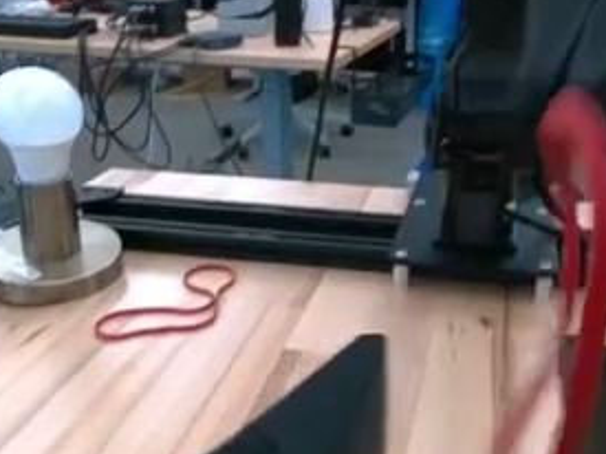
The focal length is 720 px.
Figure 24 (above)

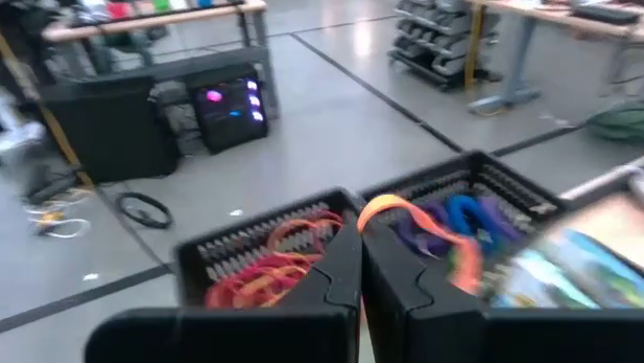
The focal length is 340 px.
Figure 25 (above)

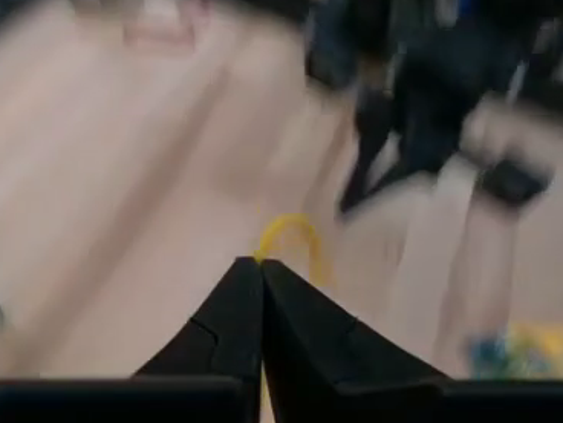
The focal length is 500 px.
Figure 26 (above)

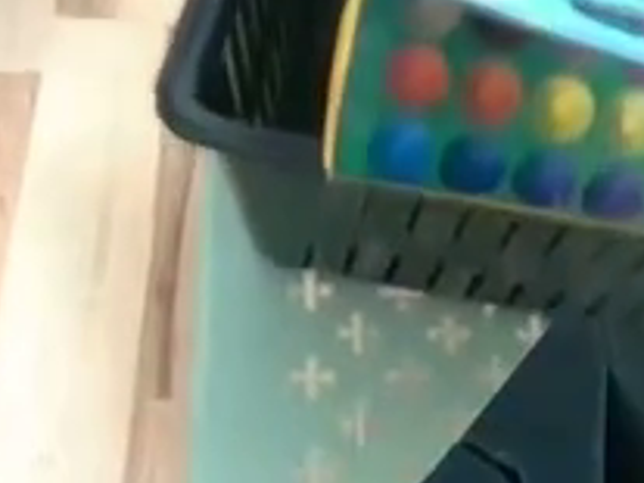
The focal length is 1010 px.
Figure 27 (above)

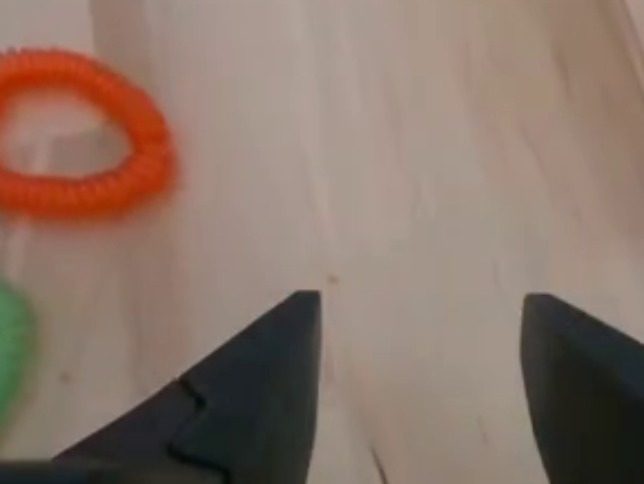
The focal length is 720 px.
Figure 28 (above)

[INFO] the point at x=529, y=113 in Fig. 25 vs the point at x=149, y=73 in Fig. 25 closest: The point at x=149, y=73 in Fig. 25.
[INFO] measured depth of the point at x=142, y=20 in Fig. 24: 194.3 cm.
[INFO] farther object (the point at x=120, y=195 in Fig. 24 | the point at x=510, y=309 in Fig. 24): The point at x=120, y=195 in Fig. 24.
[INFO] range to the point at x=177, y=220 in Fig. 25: 190.5 cm.
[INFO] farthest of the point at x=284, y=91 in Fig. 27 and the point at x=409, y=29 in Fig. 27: The point at x=284, y=91 in Fig. 27.
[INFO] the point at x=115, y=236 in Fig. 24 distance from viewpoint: 58.6 cm.
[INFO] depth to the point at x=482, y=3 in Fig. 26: 35.3 cm.
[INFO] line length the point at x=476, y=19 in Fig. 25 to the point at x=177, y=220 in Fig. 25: 248.8 cm.
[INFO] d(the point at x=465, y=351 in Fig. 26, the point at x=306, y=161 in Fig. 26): 21.0 cm.
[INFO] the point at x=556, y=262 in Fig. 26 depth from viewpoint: 46.7 cm.
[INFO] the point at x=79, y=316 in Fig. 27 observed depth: 34.0 cm.
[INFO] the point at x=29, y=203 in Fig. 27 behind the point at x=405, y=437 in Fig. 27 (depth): 19.5 cm.
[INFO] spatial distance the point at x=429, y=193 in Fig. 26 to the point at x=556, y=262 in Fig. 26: 12.0 cm.
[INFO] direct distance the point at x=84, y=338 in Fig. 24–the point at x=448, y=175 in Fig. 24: 27.4 cm.
